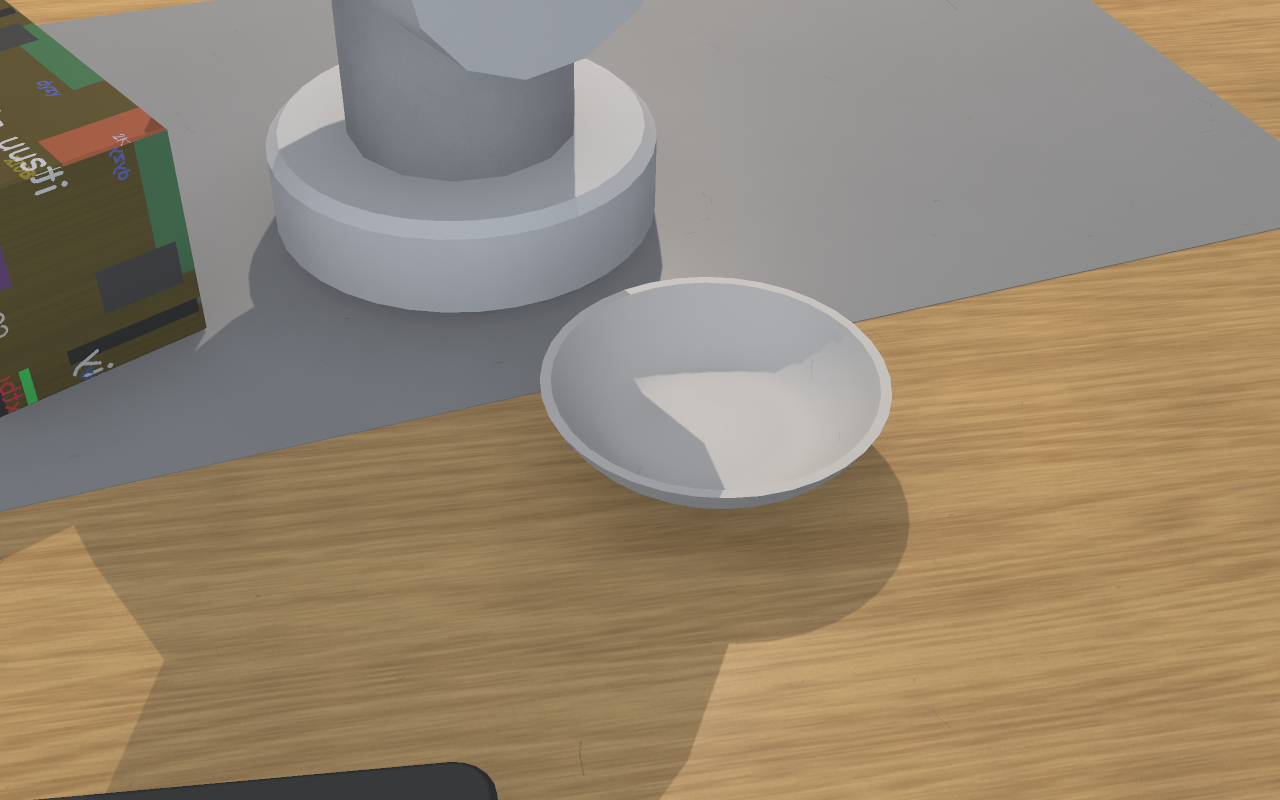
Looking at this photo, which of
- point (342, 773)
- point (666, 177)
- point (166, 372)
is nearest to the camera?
point (342, 773)

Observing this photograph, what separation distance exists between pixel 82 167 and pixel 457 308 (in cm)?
11.7

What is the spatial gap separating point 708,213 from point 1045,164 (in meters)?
0.13

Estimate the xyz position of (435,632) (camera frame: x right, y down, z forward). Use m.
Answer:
(-0.051, 0.058, 0.391)

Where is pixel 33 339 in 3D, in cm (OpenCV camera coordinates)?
(-17.2, -1.7, 44.5)

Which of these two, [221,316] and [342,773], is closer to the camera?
[342,773]

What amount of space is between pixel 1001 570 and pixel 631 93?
21.6 centimetres

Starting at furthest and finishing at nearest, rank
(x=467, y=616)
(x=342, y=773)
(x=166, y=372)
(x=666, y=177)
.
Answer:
(x=666, y=177)
(x=166, y=372)
(x=467, y=616)
(x=342, y=773)

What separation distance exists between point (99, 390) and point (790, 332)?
204 mm

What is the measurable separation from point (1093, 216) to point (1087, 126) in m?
0.06

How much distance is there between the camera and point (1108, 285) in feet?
1.68

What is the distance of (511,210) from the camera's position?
1.561 feet

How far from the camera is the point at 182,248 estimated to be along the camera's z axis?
0.46 metres

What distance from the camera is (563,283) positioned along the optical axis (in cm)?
49.3

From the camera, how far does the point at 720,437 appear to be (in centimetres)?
44.3

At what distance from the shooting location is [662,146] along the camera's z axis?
57.5 centimetres

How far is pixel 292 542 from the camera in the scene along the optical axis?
41.5 centimetres

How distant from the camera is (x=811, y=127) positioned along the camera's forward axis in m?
0.59

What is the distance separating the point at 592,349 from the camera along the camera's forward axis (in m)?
0.46

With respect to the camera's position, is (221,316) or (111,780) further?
(221,316)

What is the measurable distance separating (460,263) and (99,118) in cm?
11.0

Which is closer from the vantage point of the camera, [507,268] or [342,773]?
[342,773]

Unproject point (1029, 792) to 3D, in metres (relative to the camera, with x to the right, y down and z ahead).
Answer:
(0.089, 0.089, 0.357)
